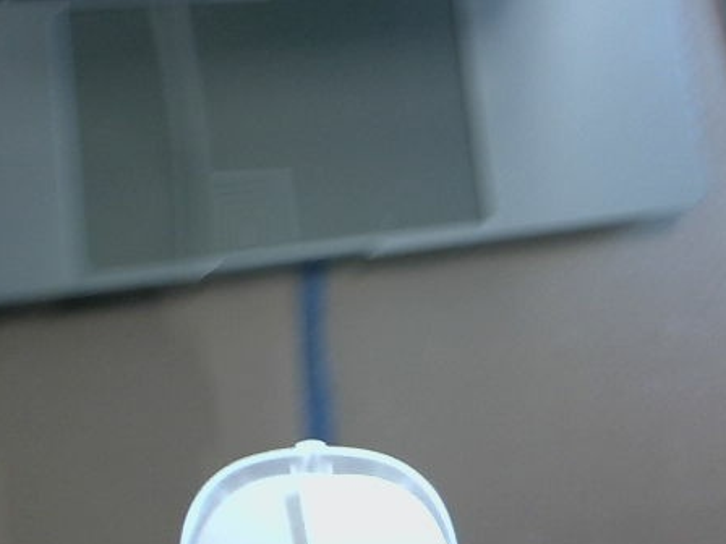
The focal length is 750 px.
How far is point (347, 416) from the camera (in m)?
0.247
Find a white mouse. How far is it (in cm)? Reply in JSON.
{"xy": [315, 517], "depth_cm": 14.4}
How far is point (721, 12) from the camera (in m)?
0.287
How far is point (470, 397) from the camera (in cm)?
25.5
